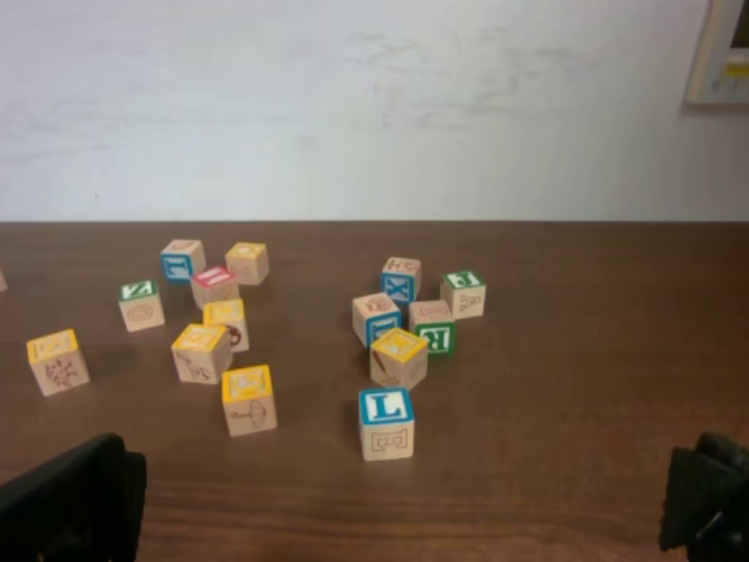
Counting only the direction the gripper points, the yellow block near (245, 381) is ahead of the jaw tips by 8 in.
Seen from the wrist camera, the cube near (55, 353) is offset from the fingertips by 9 in to the left.
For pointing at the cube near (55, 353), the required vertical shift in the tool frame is down.
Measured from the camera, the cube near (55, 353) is 14 in away.
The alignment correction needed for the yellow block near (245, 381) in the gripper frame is 3 in to the left and 5 in down.
